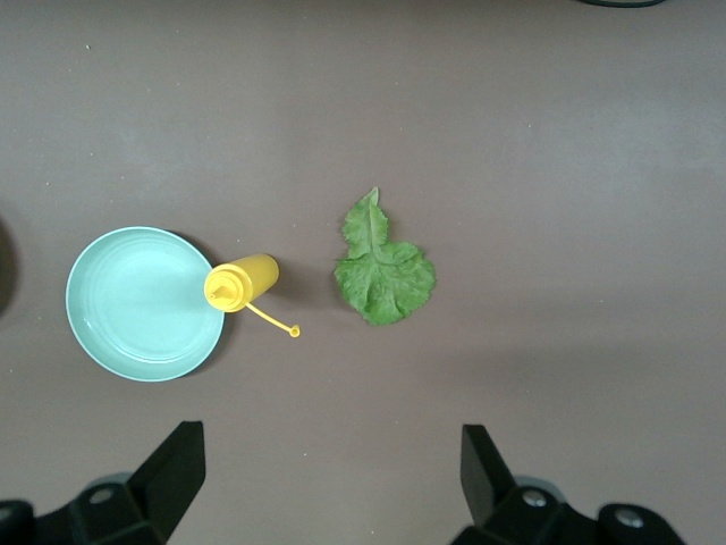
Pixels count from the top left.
Q: What is the remaining forward travel for the fingers to reach the green lettuce leaf at 387,278? Answer in centimetres. Use a full sentence.
A: Only counting the approach direction, the green lettuce leaf at 387,278 is forward of the fingertip plane by 39.6 cm.
Q: Give the distance from the end effector fingertips to the yellow squeeze bottle at 233,284. Answer in centimetres. Use a full sentence.
A: The yellow squeeze bottle at 233,284 sits 27.8 cm from the gripper's fingertips.
Q: What planar move lines the claw up with the green lettuce leaf at 387,278, no forward motion? Answer in centimetres. Use a full sentence.
A: Getting the TCP in line with the green lettuce leaf at 387,278 takes 4.2 cm right and 0.9 cm up.
